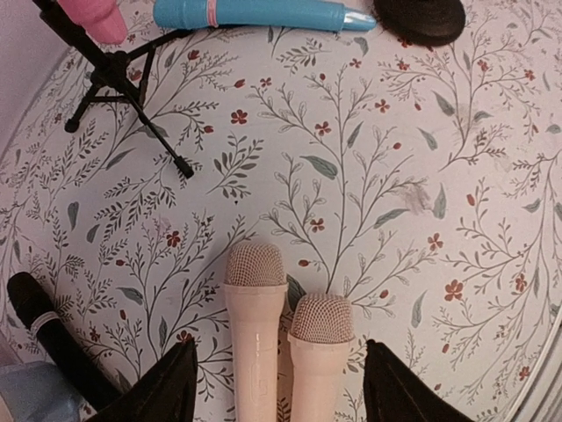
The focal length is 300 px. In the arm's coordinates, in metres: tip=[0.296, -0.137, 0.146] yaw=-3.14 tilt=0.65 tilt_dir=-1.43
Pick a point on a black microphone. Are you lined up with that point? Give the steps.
Black microphone: at (32, 303)
Spot straight below the gripper: (295, 312)
Error right in the picture: about -0.268 m
Error up in the picture: about -0.020 m (measured parallel to the ground, though from here the point appears above the landing spot)
Picture right, in the arm's axes = (cos(yaw), sin(yaw)) = (cos(-3.14), sin(-3.14)) = (-1.000, -0.002)
Picture up, in the arm's axes = (-sin(yaw), cos(yaw)) = (0.002, -1.000)
Move = error right * picture right + error up * picture up = -0.268 * (-1.000, -0.002) + (-0.020) * (0.002, -1.000) = (0.268, 0.021) m
Goal = tip + move = (0.296, -0.137) + (0.268, 0.021) = (0.564, -0.116) m
Distance to move = sqrt(0.268^2 + 0.021^2) = 0.269 m
Lined up (within 0.02 m)? 0.269 >= 0.02, so no
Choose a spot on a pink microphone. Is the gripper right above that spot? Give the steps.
Pink microphone: at (100, 17)
Spot straight below the gripper: (295, 312)
Error right in the picture: about -0.100 m
Error up in the picture: about 0.162 m
Picture right, in the arm's axes = (cos(yaw), sin(yaw)) = (cos(-3.14), sin(-3.14)) = (-1.000, -0.002)
Picture up, in the arm's axes = (-sin(yaw), cos(yaw)) = (0.002, -1.000)
Move = error right * picture right + error up * picture up = -0.100 * (-1.000, -0.002) + 0.162 * (0.002, -1.000) = (0.100, -0.162) m
Goal = tip + move = (0.296, -0.137) + (0.100, -0.162) = (0.396, -0.299) m
Distance to move = sqrt(0.100^2 + (-0.162)^2) = 0.190 m
Lined up (within 0.02 m)? 0.190 >= 0.02, so no
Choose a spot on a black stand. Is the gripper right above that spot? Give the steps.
Black stand: at (110, 65)
Spot straight below the gripper: (295, 312)
Error right in the picture: about -0.157 m
Error up in the picture: about 0.197 m
Picture right, in the arm's axes = (cos(yaw), sin(yaw)) = (cos(-3.14), sin(-3.14)) = (-1.000, -0.002)
Picture up, in the arm's axes = (-sin(yaw), cos(yaw)) = (0.002, -1.000)
Move = error right * picture right + error up * picture up = -0.157 * (-1.000, -0.002) + 0.197 * (0.002, -1.000) = (0.157, -0.197) m
Goal = tip + move = (0.296, -0.137) + (0.157, -0.197) = (0.453, -0.334) m
Distance to move = sqrt(0.157^2 + (-0.197)^2) = 0.252 m
Lined up (within 0.02 m)? 0.252 >= 0.02, so no
